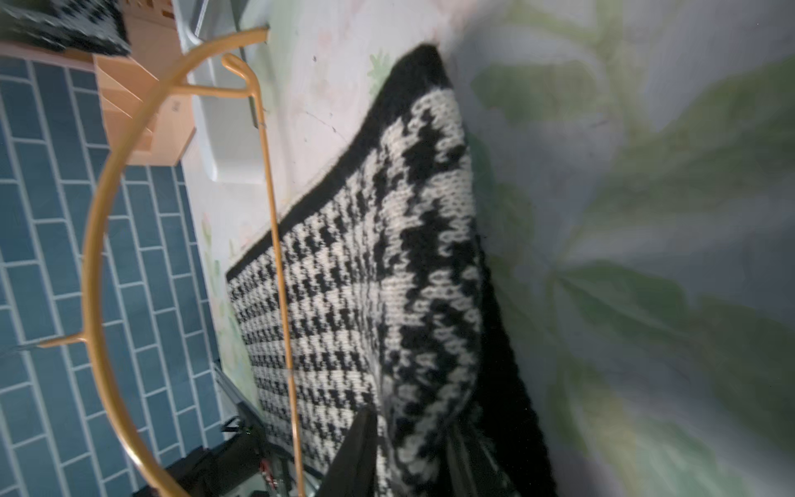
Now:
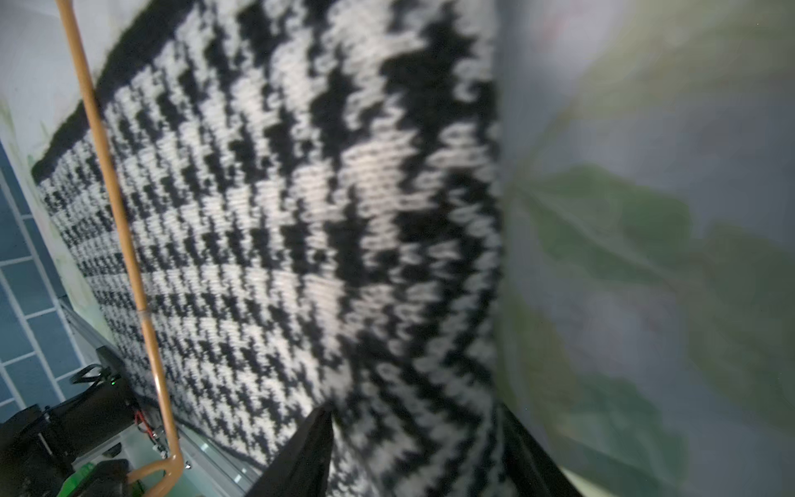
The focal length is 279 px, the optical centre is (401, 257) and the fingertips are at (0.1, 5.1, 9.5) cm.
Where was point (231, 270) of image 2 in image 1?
[355, 334]
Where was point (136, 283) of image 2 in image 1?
[288, 347]
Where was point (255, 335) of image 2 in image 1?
[374, 385]
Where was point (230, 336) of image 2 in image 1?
[354, 384]
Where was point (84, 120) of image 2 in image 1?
[269, 242]
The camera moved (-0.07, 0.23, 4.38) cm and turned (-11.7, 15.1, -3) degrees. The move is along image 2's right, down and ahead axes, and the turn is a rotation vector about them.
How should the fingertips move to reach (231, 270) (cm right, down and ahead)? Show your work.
Same point in image 1: (355, 334)
Lens distortion: small
Without the rotation = (355, 334) rotated by (11.7, -15.1, 3) degrees = (274, 274)
Shift in x = 274 − 231 = 43 px
Pixels from centre = 274 − 401 = -127 px
Depth = (focal length × move right − pixels from centre × move ahead) ÷ shift = (279 × (-0.07) − (-127) × 4.38) ÷ 43 = (-19.53 − (-556.26)) ÷ 43 = 536.73 ÷ 43 = 12.5 cm
Right of the camera = (x − centre x) × depth ÷ focal length = (231 − 401) × 12.5 ÷ 279 = -7.6 cm
Down from the camera = (y − centre y) × depth ÷ focal length = (270 − 257) × 12.5 ÷ 279 = 0.6 cm
From the fingertips = (right, down, depth) − fingertips = (-7.6, 0.6, 12.5) − (0.1, 5.1, 9.5) = (-7.7, -4.5, 3.0) cm
Is that point where the fingertips would close? no
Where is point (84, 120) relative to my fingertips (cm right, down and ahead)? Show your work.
Same point in image 1: (269, 242)
Lens distortion: small
Without the rotation = (269, 242) rotated by (11.7, -15.1, 3) degrees = (158, 163)
Shift in x = 158 − 84 = 74 px
Pixels from centre = 158 − 401 = -243 px
Depth = (focal length × move right − pixels from centre × move ahead) ÷ shift = (279 × (-0.07) − (-243) × 4.38) ÷ 74 = (-19.53 − (-1064.34)) ÷ 74 = 1044.81 ÷ 74 = 14.1 cm
Right of the camera ≈ -16.1 cm
Down from the camera ≈ -6.5 cm
From the fingertips = (right, down, depth) − fingertips = (-16.1, -6.5, 14.1) − (0.1, 5.1, 9.5) = (-16.2, -11.6, 4.6) cm
Is that point where the fingertips would close? no
